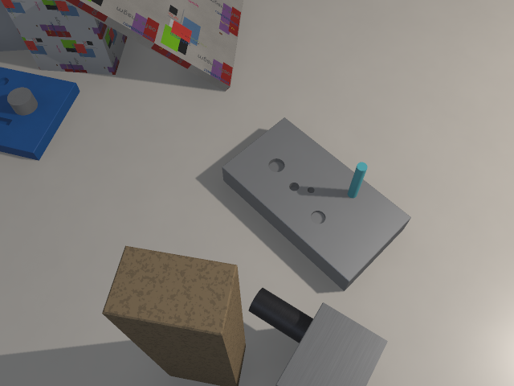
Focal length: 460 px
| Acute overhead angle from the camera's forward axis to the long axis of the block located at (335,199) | 44 deg |
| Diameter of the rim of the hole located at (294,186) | 0.9 cm |
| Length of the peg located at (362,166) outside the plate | 4.7 cm |
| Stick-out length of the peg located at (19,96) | 1.6 cm |
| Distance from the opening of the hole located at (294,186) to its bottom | 0.9 cm |
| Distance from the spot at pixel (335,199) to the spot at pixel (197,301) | 24.2 cm |
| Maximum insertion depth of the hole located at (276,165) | 0.6 cm |
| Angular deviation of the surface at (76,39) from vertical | 0 deg |
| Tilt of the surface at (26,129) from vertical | 90 deg |
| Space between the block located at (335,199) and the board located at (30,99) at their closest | 19.3 cm |
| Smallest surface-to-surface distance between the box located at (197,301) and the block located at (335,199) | 9.6 cm |
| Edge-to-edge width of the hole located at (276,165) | 1.6 cm |
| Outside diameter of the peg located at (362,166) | 0.9 cm |
